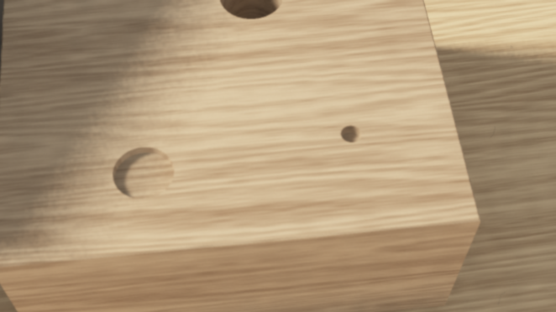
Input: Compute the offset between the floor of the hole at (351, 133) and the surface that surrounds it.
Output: 0.4 centimeters
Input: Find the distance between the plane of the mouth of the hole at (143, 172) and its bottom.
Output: 0.3 centimeters
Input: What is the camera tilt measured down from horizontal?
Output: 56°
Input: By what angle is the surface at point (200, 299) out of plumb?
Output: 0°
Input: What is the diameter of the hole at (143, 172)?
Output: 1.9 centimeters
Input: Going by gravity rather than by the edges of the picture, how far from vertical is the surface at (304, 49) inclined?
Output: 90°
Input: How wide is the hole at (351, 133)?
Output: 0.6 centimeters
